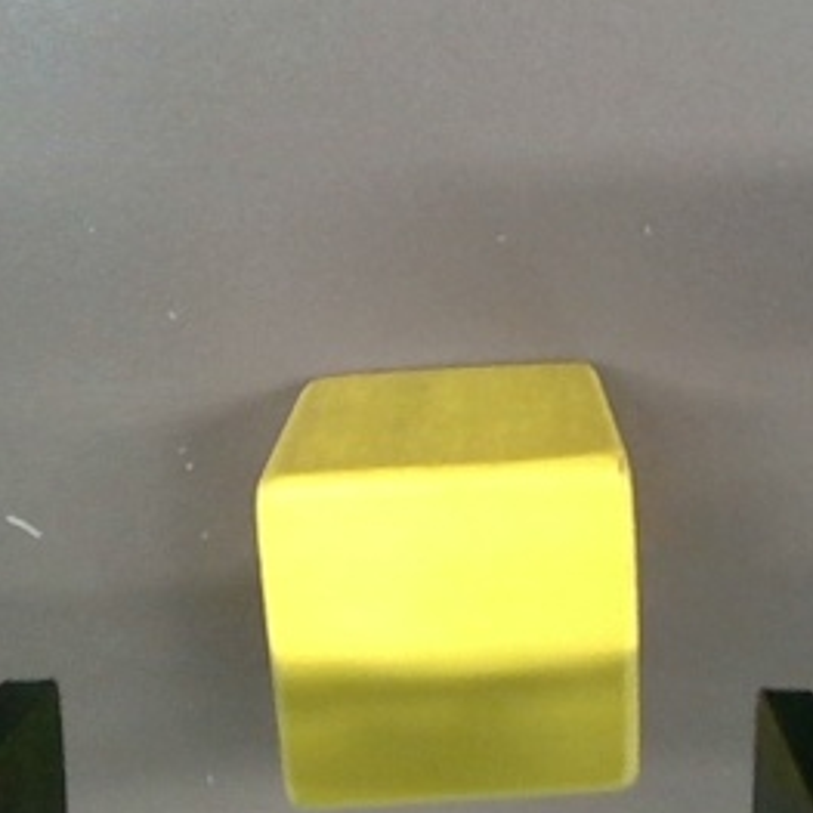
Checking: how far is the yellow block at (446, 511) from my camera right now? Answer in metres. 0.158 metres
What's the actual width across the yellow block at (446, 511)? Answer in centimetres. 4.9 centimetres
